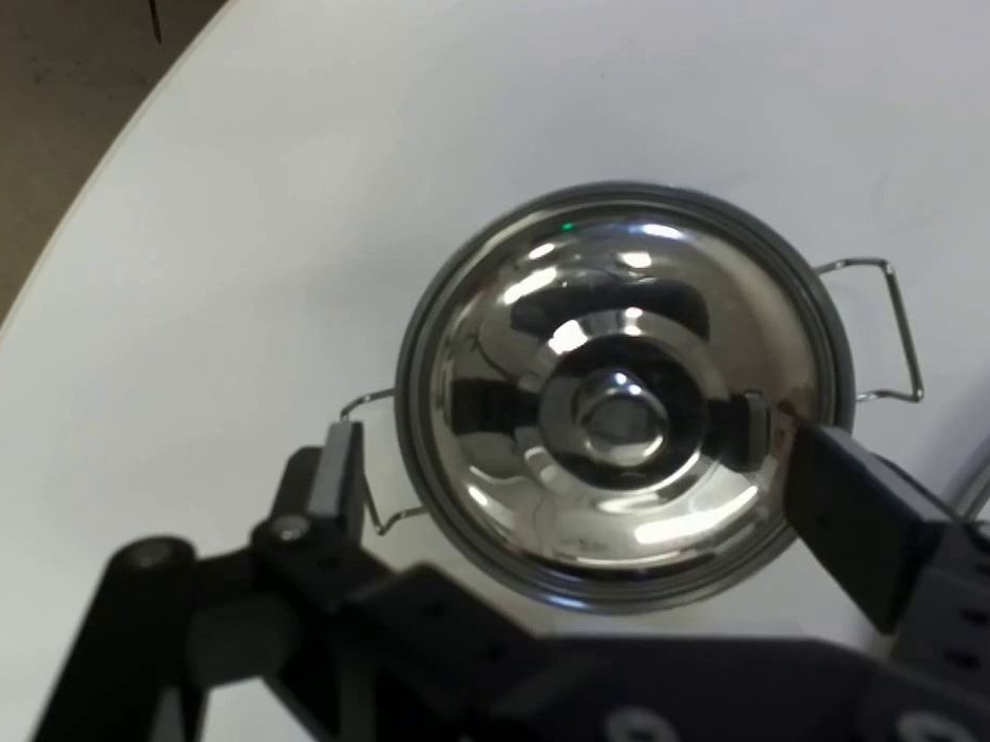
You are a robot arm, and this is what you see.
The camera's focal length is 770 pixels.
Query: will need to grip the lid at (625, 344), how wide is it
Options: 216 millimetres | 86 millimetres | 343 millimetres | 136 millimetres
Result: 86 millimetres
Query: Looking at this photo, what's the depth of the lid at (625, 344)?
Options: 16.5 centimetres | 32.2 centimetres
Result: 16.5 centimetres
